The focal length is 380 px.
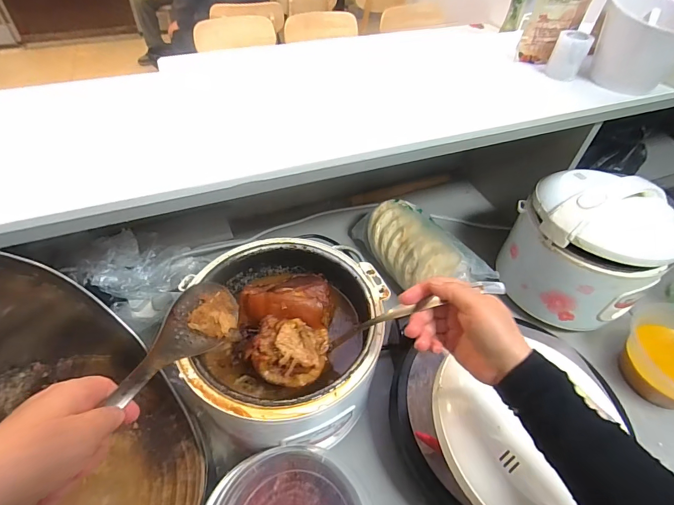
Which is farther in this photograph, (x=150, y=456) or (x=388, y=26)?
(x=388, y=26)

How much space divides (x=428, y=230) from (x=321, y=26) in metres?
1.671

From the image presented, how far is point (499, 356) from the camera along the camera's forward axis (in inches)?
12.90

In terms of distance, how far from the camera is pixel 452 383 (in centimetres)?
44.1

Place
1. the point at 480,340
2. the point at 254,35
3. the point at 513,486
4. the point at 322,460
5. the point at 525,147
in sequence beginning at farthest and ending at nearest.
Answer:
the point at 254,35 > the point at 525,147 > the point at 322,460 > the point at 513,486 > the point at 480,340

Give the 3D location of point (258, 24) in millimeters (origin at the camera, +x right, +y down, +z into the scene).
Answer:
(-393, -1136, 1905)

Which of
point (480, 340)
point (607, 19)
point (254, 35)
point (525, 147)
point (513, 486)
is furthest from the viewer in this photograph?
point (254, 35)

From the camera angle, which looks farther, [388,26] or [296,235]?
[388,26]

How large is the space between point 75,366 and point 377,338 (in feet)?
1.342

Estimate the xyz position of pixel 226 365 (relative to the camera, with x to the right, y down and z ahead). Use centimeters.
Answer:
(-14.2, 14.7, 48.7)

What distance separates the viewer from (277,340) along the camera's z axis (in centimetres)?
43.8

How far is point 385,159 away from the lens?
20.73 inches

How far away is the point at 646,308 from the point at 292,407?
0.725 meters

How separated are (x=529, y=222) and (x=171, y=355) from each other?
0.569 metres

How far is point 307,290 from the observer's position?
51.5cm

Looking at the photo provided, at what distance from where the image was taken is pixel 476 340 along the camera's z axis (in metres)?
0.339

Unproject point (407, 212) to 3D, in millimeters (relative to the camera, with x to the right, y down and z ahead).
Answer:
(140, -77, 748)

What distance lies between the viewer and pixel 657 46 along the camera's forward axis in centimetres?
56.1

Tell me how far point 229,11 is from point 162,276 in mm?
1885

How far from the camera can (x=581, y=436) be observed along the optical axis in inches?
11.97

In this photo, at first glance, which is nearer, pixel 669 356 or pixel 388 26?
pixel 669 356

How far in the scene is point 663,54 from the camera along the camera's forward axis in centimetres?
56.5

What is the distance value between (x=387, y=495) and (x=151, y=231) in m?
0.595
